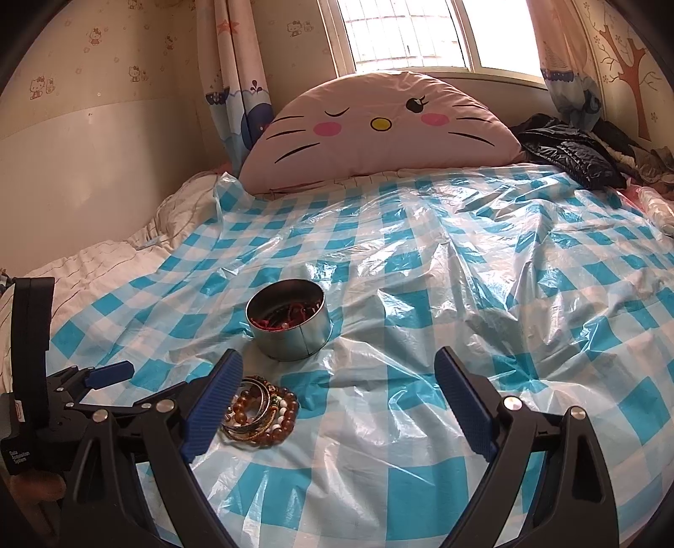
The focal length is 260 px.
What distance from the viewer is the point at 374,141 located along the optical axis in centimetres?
80.3

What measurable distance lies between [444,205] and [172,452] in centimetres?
66.3

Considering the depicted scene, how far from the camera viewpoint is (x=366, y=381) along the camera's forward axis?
230 mm

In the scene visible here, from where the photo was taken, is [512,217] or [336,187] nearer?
[512,217]

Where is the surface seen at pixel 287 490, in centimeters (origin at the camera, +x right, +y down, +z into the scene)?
(-3.5, 14.6, 13.6)

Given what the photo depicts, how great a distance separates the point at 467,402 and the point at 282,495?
14.5 centimetres

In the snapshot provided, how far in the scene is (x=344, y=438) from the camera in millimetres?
174

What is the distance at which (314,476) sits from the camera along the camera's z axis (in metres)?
0.147

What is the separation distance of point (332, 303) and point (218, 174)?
867mm

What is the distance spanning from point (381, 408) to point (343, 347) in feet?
0.287

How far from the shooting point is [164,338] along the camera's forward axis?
0.329 metres

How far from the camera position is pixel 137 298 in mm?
378

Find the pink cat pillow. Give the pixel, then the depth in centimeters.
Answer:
(374, 126), 78.1 centimeters

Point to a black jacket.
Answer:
[568, 152]

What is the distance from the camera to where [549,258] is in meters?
0.291

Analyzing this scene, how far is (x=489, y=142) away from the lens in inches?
27.40

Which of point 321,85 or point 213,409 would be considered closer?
point 213,409

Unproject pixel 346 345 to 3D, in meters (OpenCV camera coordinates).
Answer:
(0.008, 0.067, 0.274)

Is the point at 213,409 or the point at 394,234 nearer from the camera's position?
the point at 213,409
